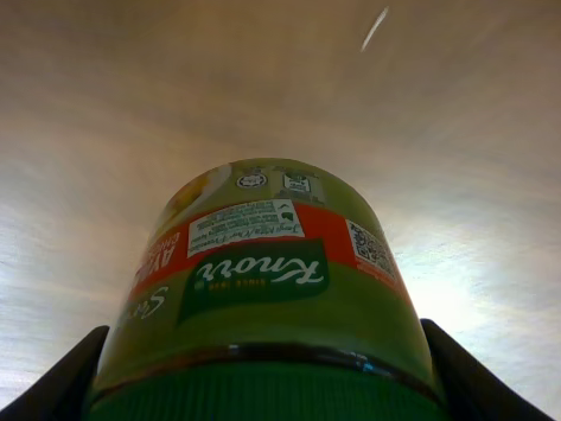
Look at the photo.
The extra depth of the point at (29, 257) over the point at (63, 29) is 4.7 cm.
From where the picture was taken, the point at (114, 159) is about 18.1 cm away.
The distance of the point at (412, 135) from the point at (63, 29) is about 16.1 cm.
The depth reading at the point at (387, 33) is 16.7 cm.
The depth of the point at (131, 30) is 15.6 cm.
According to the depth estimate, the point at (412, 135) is 19.0 cm from the camera.
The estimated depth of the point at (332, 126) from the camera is 18.4 cm.
